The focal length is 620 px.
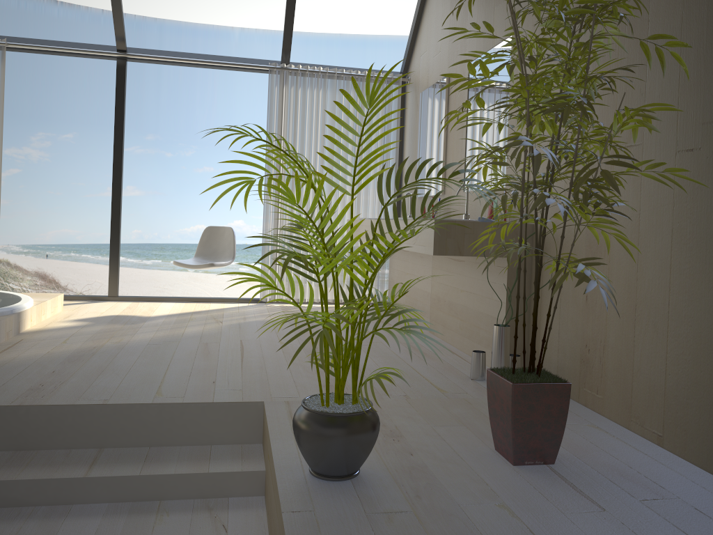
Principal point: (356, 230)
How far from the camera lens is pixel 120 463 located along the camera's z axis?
7.38 ft

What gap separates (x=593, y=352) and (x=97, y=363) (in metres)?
2.31

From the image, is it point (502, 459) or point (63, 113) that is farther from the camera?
point (63, 113)

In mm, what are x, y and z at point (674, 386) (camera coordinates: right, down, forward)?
(1090, 534, 2114)

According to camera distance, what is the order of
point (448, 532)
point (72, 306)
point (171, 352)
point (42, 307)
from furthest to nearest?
point (72, 306), point (42, 307), point (171, 352), point (448, 532)

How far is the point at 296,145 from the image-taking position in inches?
211

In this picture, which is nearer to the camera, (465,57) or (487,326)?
(487,326)

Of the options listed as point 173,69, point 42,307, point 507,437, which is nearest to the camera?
point 507,437

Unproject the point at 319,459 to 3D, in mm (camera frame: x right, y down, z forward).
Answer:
(-104, 640, 1723)

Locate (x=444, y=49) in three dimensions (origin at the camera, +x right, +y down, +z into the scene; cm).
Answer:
(66, -137, 464)

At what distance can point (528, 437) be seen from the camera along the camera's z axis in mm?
1923

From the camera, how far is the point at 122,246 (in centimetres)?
1481

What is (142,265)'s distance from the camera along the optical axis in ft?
49.2

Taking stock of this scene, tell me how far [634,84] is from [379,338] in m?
2.26

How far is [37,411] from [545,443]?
1.85m

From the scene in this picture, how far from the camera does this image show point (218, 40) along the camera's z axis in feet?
50.3

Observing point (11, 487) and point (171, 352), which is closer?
point (11, 487)

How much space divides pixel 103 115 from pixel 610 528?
49.2 feet

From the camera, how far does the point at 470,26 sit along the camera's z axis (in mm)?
4134

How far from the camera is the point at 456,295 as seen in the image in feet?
12.5

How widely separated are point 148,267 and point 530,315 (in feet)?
43.7

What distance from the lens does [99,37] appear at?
14.5 meters

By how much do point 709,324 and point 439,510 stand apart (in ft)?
3.52
